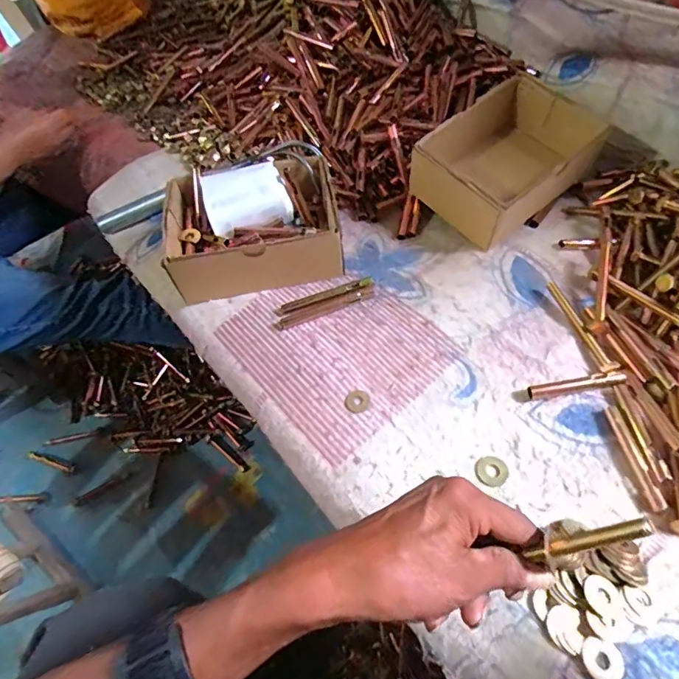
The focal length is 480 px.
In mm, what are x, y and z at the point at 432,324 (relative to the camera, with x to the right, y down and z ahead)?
(94, -17, 488)

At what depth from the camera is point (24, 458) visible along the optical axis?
96.8cm

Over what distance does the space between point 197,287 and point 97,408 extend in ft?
2.153

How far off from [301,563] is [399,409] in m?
0.195

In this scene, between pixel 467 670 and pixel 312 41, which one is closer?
pixel 467 670

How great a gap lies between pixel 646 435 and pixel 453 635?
220mm

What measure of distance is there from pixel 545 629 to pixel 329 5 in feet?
2.616

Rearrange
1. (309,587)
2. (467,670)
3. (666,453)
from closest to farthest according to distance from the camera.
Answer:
(309,587), (467,670), (666,453)

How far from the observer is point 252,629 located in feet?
0.837

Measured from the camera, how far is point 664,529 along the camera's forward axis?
14.38 inches

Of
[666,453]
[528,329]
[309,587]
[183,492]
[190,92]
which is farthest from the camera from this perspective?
[183,492]

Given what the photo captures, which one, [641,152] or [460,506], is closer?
[460,506]

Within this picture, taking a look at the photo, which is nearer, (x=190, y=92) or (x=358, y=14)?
(x=358, y=14)

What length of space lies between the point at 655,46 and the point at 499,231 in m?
0.275

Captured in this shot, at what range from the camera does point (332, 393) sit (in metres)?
0.448

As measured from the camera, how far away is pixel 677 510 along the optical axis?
366 mm

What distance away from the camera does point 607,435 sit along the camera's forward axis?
411mm

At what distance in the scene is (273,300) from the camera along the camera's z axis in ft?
1.713

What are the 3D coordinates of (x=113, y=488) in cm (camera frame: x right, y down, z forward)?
(-43.7, 28.5, 93.8)

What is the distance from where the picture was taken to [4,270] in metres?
0.777

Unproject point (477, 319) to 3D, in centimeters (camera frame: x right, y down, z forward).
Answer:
(14.0, -2.1, 48.7)

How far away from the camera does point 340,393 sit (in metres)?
0.448

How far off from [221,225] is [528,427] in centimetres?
36.2
